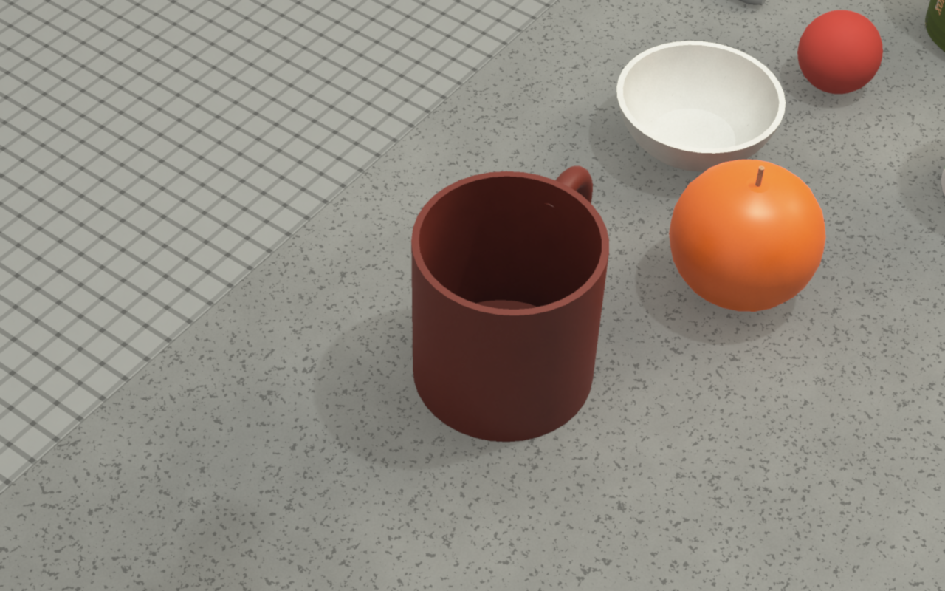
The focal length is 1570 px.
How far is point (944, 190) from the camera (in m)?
0.762
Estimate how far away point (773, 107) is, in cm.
77.2
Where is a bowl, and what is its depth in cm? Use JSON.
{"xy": [699, 103], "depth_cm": 80.1}
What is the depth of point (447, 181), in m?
0.768
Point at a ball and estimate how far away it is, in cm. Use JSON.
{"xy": [840, 52], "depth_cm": 78.6}
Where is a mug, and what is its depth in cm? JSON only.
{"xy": [508, 267], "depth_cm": 69.6}
